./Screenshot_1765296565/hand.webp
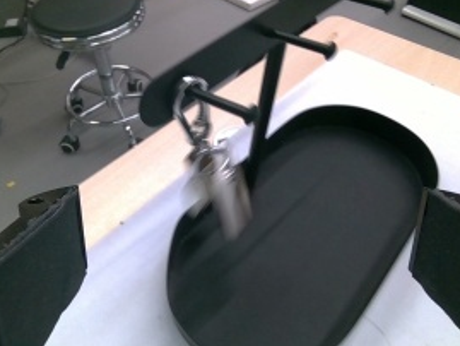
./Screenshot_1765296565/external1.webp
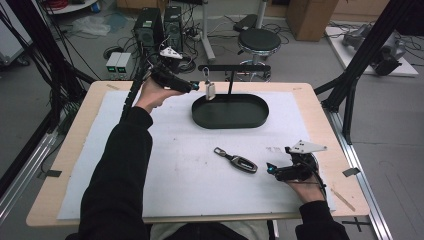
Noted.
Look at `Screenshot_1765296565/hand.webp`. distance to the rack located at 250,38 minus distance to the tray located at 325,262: -116 mm
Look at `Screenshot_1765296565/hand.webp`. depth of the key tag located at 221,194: 229 mm
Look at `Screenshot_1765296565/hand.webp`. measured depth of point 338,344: 255 mm
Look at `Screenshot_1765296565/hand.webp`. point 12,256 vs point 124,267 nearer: point 12,256
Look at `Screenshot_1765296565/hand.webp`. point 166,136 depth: 442 mm
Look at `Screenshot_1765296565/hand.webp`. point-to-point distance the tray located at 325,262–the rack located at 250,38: 200 mm
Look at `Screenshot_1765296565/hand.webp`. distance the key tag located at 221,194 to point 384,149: 246 mm
